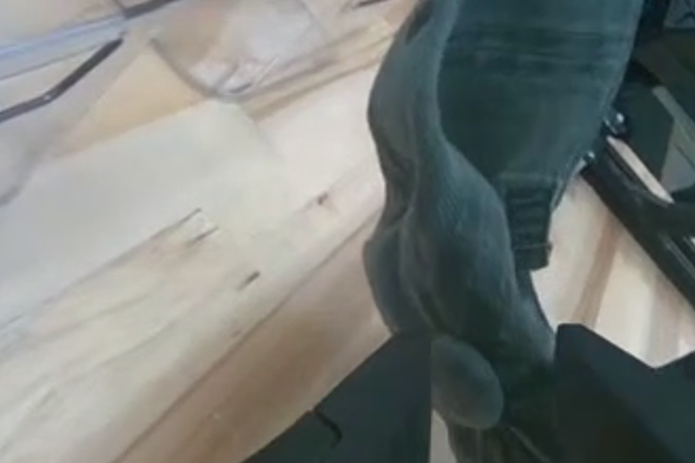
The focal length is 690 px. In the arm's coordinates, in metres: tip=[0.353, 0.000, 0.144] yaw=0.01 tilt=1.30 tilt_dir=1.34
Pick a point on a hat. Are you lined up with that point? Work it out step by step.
Hat: at (493, 127)
Where the gripper would land if it went straight down: below the image
Offset right in the image ≈ 0.000 m
Offset up in the image ≈ 0.065 m
Image right, in the arm's axes = (cos(yaw), sin(yaw)) = (cos(0.01), sin(0.01)) = (1.000, 0.010)
Image up, in the arm's axes = (-sin(yaw), cos(yaw)) = (-0.010, 1.000)
Move = offset right × image right + offset up × image up = 0.000 × (1.000, 0.010) + 0.065 × (-0.010, 1.000) = (-0.001, 0.065) m
Target = tip + move = (0.353, 0.000) + (-0.001, 0.065) = (0.352, 0.065) m
Distance to move = √((-0.001)² + 0.065²) = 0.065 m
Lined up (within 0.02 m)? 0.065 ≥ 0.02, so no
